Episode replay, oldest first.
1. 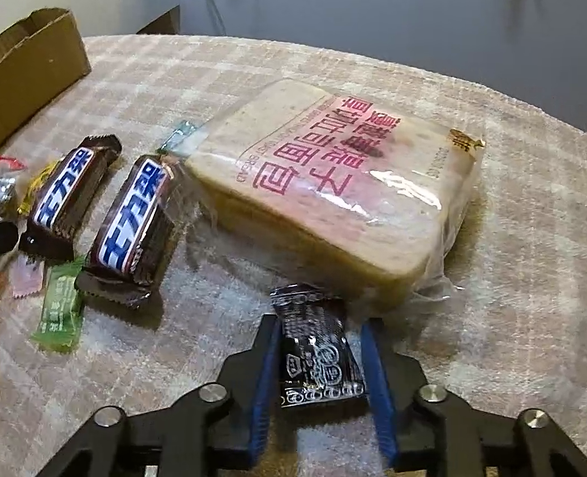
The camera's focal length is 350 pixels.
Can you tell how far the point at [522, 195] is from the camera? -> From the viewpoint of this photo, the point at [522, 195] is 15.5 centimeters away.
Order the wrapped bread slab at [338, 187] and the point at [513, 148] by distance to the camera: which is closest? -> Of the point at [513, 148] and the wrapped bread slab at [338, 187], the one nearer the lens is the wrapped bread slab at [338, 187].
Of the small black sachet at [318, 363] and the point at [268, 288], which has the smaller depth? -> Of the point at [268, 288] and the small black sachet at [318, 363], the one nearer the lens is the small black sachet at [318, 363].
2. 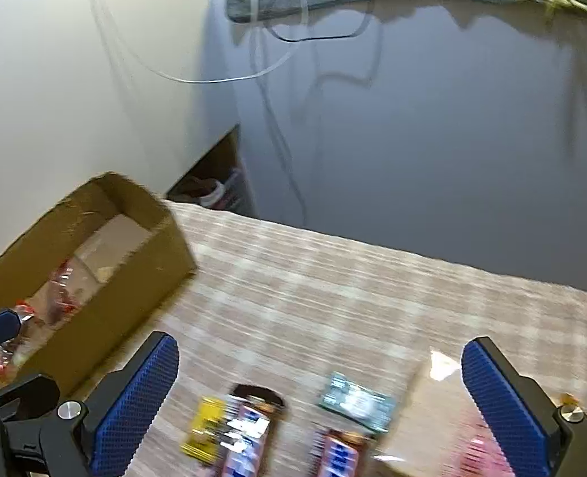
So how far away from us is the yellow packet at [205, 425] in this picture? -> The camera's distance to the yellow packet at [205, 425] comes out to 19.8 centimeters.
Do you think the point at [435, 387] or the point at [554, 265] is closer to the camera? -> Between the point at [435, 387] and the point at [554, 265], the one that comes first in depth is the point at [435, 387].
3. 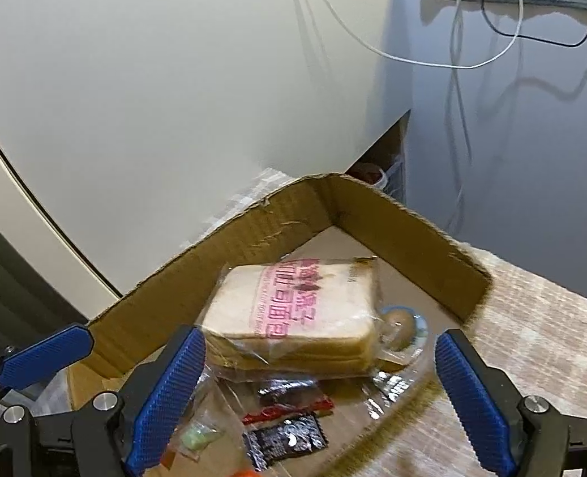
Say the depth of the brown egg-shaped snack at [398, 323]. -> In this image, the depth of the brown egg-shaped snack at [398, 323] is roughly 23.2 centimeters.
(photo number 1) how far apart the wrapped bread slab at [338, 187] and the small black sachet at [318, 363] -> A straight line from the wrapped bread slab at [338, 187] to the small black sachet at [318, 363] would be 6.0 centimeters long.
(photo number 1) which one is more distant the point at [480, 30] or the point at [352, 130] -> Looking at the point at [480, 30] and the point at [352, 130], the one further back is the point at [480, 30].
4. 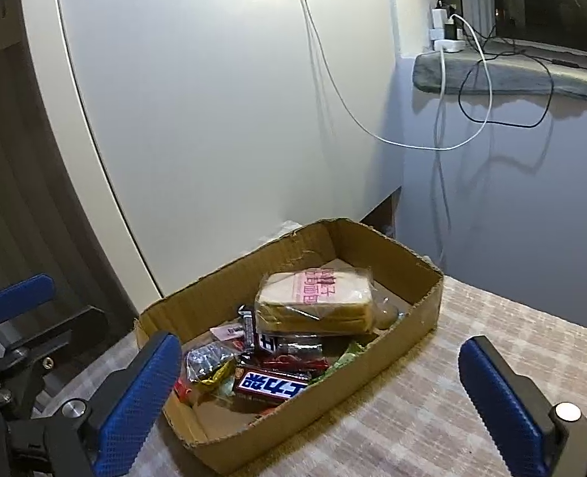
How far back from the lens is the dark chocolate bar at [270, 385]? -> The dark chocolate bar at [270, 385] lies at roughly 26.4 centimeters from the camera.
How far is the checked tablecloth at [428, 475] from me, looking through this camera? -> In this image, the depth of the checked tablecloth at [428, 475] is roughly 20.2 centimeters.
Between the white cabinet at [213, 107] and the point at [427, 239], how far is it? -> The point at [427, 239] and the white cabinet at [213, 107] are 66.1 centimeters apart.
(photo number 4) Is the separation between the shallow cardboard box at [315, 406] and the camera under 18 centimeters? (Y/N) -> N
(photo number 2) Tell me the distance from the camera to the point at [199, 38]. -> The point at [199, 38] has a depth from the camera of 59.7 centimeters.
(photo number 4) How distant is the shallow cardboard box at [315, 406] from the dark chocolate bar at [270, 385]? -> The direct distance between the dark chocolate bar at [270, 385] and the shallow cardboard box at [315, 406] works out to 4.1 centimeters.
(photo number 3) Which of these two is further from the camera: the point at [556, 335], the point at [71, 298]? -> Seen from the camera, of the point at [556, 335] and the point at [71, 298] the further one is the point at [71, 298].
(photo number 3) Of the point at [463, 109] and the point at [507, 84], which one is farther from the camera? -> In terms of distance to the camera, between the point at [507, 84] and the point at [463, 109] the larger belongs to the point at [463, 109].
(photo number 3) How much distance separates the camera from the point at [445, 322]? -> Measured from the camera, the point at [445, 322] is 22.3 centimeters away.
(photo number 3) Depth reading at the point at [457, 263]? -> The estimated depth of the point at [457, 263] from the camera is 19.4 centimeters.
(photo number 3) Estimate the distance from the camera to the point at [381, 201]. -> The point at [381, 201] has a depth from the camera of 23.9 centimeters.
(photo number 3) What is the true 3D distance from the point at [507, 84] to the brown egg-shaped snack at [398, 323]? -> distance from the point at [507, 84] to the brown egg-shaped snack at [398, 323] is roughly 50.4 centimeters
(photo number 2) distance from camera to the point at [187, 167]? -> The camera's distance to the point at [187, 167] comes out to 67.6 centimeters.
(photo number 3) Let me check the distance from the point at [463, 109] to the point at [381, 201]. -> The Euclidean distance from the point at [463, 109] to the point at [381, 201] measures 48.1 centimeters.
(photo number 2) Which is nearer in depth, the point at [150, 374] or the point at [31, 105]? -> Weighing the point at [150, 374] against the point at [31, 105] for camera distance, the nearer is the point at [150, 374].
